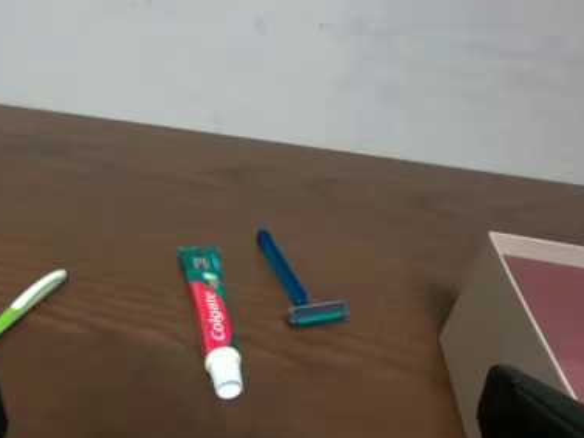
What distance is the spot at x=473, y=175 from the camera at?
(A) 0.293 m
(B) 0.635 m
B
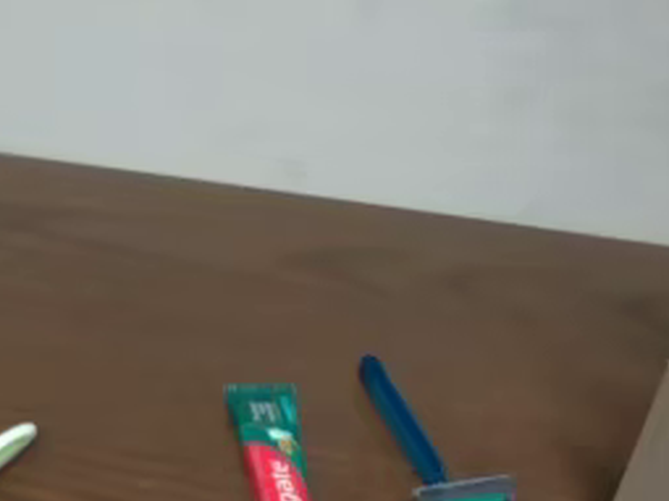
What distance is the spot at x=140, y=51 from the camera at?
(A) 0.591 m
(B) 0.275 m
A
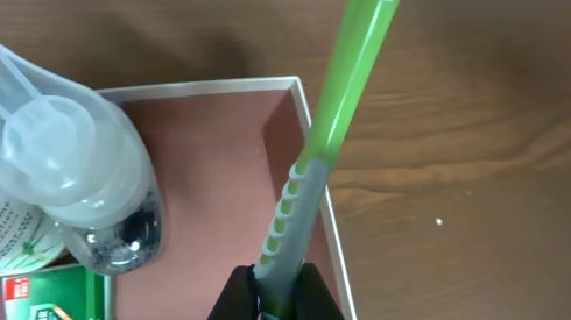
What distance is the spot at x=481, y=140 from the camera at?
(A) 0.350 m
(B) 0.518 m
A
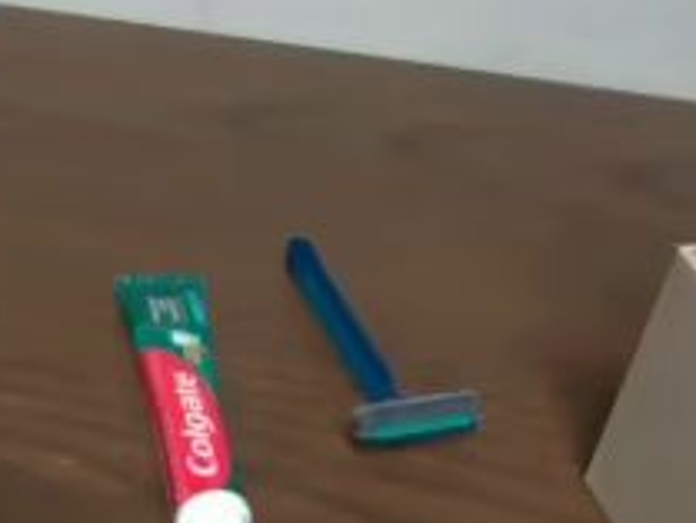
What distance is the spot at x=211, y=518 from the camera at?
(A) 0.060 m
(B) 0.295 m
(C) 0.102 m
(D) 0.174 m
B
